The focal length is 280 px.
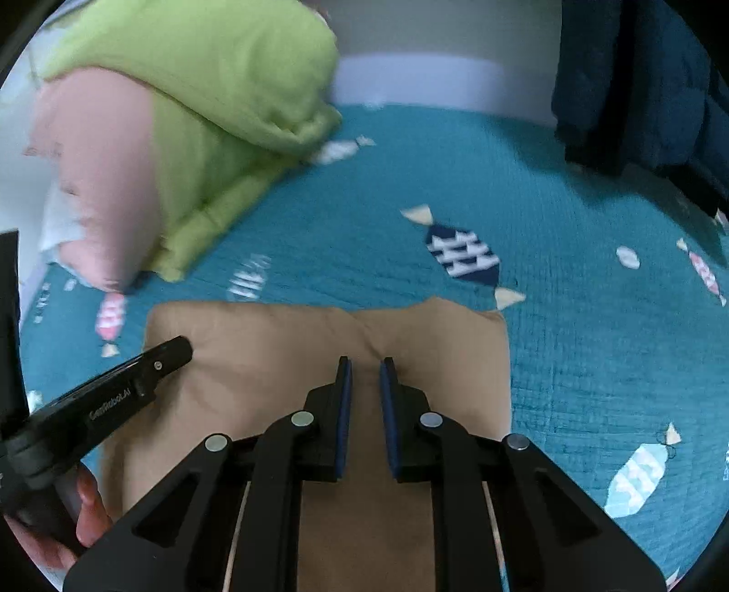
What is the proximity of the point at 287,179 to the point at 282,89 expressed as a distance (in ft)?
0.546

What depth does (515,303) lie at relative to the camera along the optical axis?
0.815 ft

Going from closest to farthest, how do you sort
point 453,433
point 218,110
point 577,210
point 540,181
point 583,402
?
point 453,433
point 583,402
point 218,110
point 577,210
point 540,181

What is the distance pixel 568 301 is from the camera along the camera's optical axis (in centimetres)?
23.8

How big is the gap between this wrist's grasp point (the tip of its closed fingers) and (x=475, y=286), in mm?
181

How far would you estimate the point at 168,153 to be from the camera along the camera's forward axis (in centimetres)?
24.1

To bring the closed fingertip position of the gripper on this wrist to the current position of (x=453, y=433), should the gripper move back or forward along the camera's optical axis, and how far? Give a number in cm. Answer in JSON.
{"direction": "back", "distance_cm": 5.8}

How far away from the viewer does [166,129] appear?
223 mm

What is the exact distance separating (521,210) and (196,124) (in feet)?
1.386

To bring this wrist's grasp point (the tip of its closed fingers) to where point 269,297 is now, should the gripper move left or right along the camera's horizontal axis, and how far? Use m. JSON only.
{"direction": "left", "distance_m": 0.104}

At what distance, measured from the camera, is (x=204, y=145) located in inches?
10.49

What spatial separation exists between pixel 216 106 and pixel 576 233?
46.9 centimetres

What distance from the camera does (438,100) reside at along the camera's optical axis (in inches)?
20.32

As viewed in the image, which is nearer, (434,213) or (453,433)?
(453,433)

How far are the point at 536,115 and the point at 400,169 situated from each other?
40.8cm

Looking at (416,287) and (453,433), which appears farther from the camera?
(416,287)

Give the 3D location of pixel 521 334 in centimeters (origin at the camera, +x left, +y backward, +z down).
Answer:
(-14.5, -23.0, 3.6)

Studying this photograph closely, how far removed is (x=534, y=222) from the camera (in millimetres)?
302

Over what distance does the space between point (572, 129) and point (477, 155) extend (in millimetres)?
178

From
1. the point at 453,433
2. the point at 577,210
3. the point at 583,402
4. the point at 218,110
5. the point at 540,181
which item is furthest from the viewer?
the point at 540,181

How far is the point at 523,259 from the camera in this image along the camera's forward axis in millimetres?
274

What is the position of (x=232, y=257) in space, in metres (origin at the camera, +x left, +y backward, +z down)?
(0.174, -0.339, -0.051)

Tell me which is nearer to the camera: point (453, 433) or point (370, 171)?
point (453, 433)

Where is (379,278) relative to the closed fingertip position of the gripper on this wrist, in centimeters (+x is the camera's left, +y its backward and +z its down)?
(-1.4, -15.8, -5.4)

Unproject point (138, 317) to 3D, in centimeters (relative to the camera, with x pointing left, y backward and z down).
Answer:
(32.6, -30.8, 3.0)

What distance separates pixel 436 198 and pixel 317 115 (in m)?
0.228

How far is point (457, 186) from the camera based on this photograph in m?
0.355
